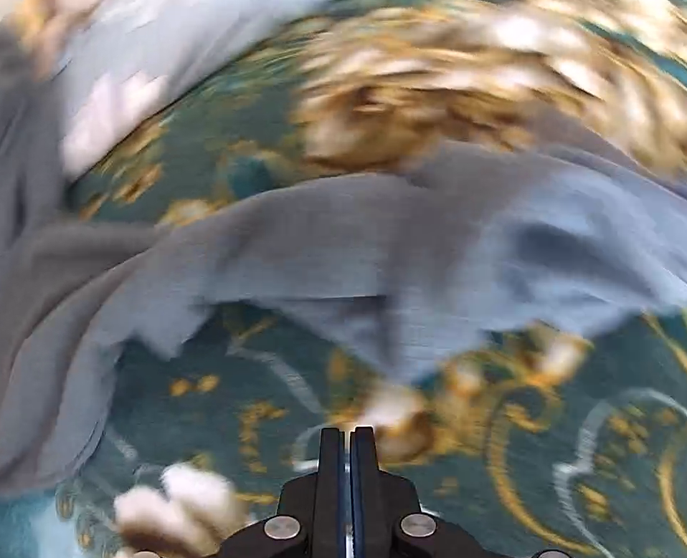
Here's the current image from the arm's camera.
The picture puts pixel column 671, row 324 at a depth of 13.8 cm.
Along the camera's viewing axis, pixel column 217, row 172 is 26.0 cm out.
Between pixel column 217, row 172 and pixel column 521, row 117, the distance is 17.7 cm.
Going straight from pixel column 432, row 93 to pixel column 520, row 63 covers 5.5 cm.
From the viewpoint of this photo, pixel column 432, row 93 is 22.2 cm away.
The range from the camera to pixel column 520, row 63 is 21.2 cm.
The estimated depth of pixel column 521, row 117 from the camera is 19.8 cm.
